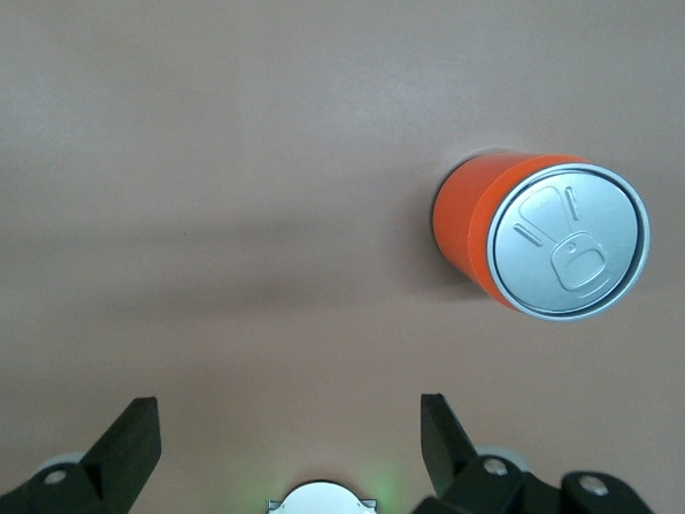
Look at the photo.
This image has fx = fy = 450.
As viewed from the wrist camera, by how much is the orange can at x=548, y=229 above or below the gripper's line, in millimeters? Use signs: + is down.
-38
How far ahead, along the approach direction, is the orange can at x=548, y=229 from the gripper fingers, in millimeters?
282
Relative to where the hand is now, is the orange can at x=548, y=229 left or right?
right
